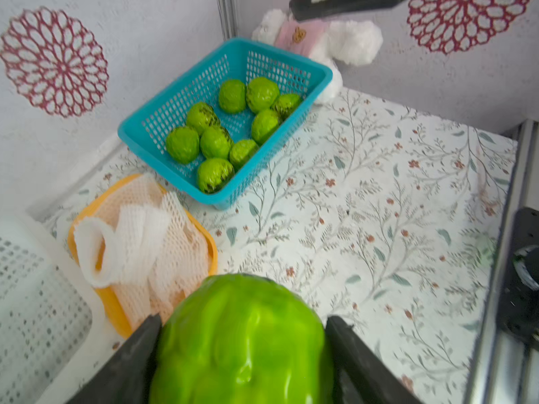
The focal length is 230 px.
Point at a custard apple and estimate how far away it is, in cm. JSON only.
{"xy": [242, 346], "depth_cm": 6.5}
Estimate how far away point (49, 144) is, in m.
0.453
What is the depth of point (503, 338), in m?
0.294
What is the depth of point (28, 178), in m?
0.449
